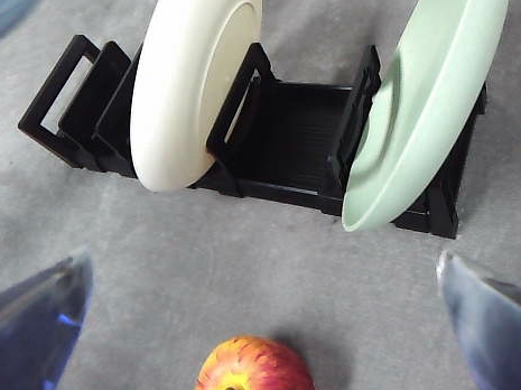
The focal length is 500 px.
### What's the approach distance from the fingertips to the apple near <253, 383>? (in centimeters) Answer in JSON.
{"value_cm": 11.4}

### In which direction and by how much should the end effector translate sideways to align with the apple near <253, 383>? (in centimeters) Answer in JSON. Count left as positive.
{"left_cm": 0.9}

